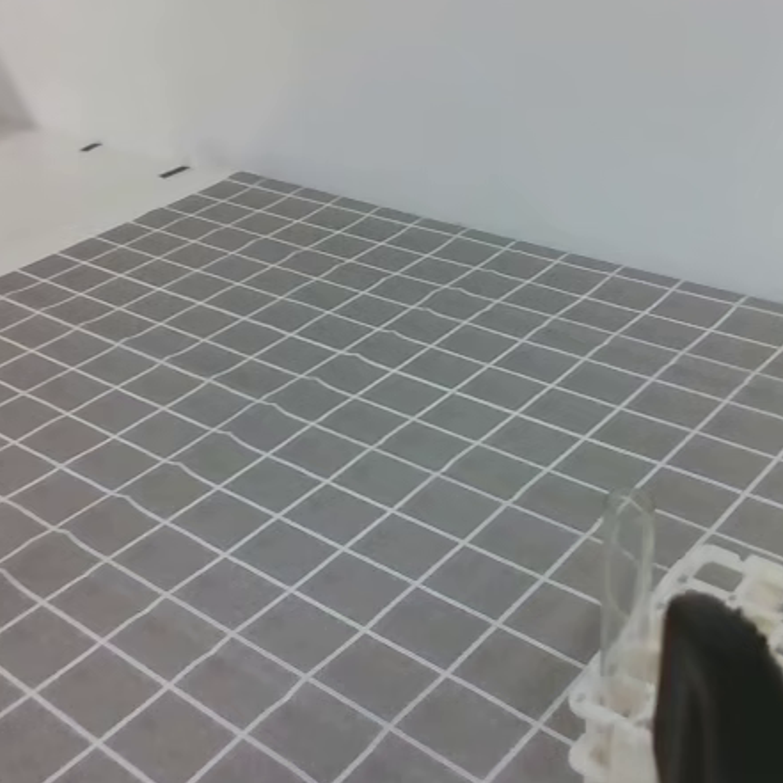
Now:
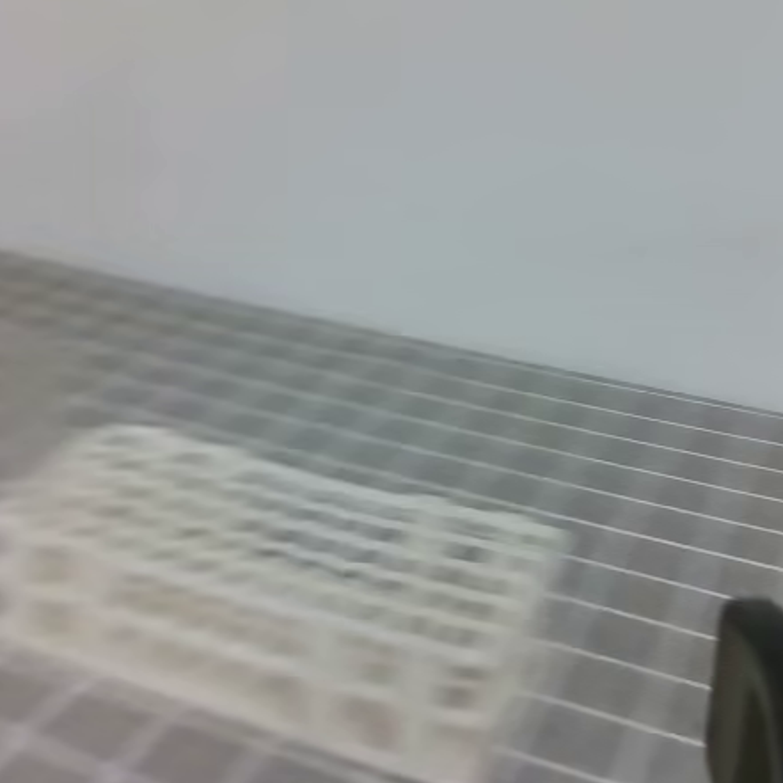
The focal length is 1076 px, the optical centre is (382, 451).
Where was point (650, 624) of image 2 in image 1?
out of view
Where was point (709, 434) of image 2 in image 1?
out of view
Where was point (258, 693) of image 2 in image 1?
out of view
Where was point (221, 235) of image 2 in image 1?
[737, 211]
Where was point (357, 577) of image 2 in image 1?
out of view
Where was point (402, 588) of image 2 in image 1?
out of view
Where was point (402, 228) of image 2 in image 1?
out of view
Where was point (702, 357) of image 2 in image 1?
out of view
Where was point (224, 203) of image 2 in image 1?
[749, 172]
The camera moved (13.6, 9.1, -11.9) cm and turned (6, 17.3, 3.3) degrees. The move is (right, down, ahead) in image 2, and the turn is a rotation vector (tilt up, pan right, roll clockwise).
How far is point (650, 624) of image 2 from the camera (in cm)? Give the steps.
Match in image 1: out of view, so can't triangulate
Estimated depth ≈ 53.3 cm
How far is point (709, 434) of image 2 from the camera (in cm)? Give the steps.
Match in image 1: out of view, so can't triangulate
Estimated depth ≈ 72.7 cm
